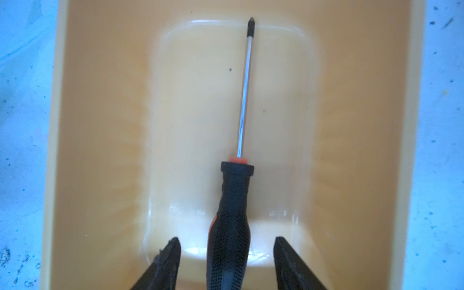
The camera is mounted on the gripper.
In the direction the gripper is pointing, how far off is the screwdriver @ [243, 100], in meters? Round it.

~0.07m

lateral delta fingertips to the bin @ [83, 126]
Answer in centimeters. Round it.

left: 8cm

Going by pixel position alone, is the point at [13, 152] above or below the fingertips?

above

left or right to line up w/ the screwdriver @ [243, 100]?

right

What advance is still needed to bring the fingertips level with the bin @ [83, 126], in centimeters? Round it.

~3cm

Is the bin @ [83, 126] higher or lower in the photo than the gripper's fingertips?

higher

